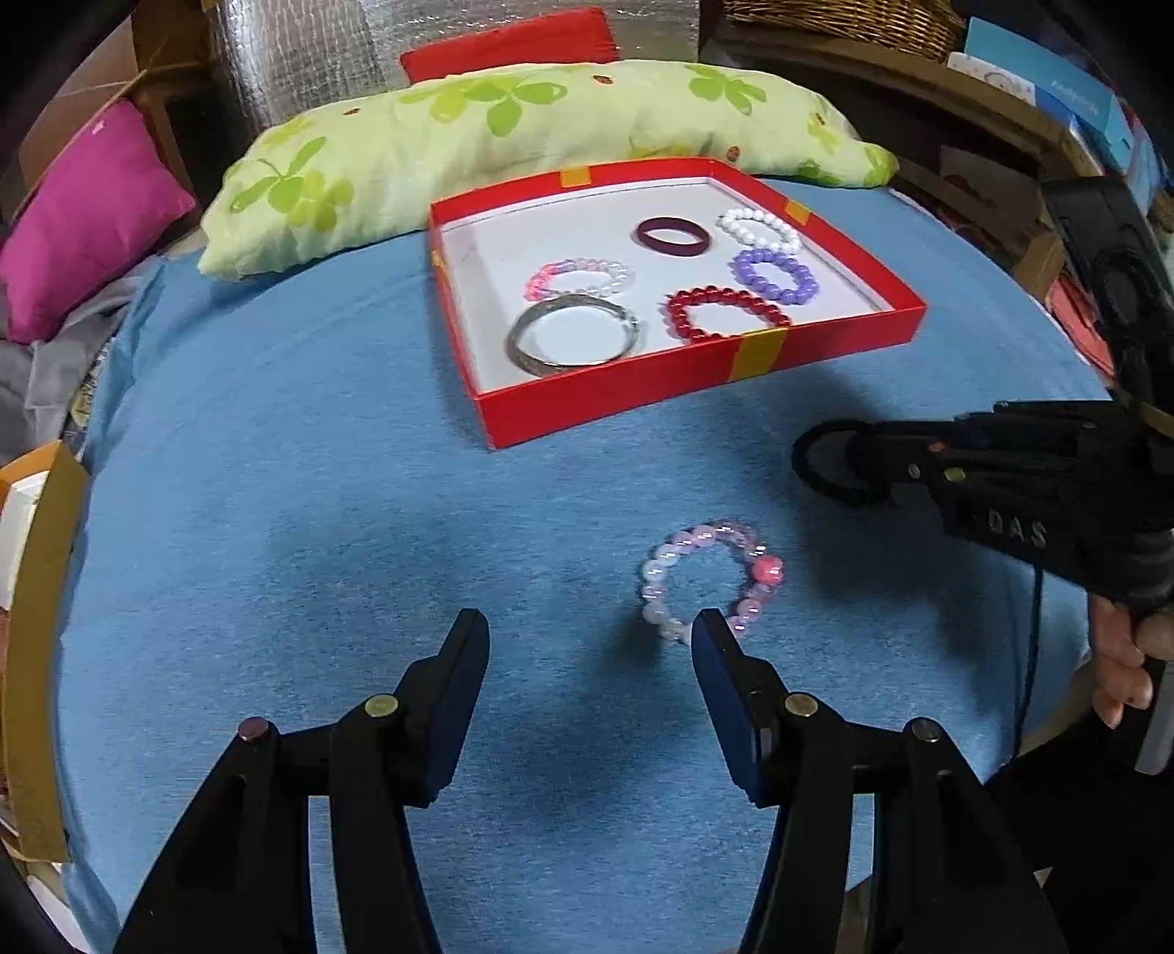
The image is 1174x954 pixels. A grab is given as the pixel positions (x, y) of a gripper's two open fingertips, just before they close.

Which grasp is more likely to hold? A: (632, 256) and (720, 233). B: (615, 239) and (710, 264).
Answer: A

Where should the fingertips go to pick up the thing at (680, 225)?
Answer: [[620, 236], [726, 247]]

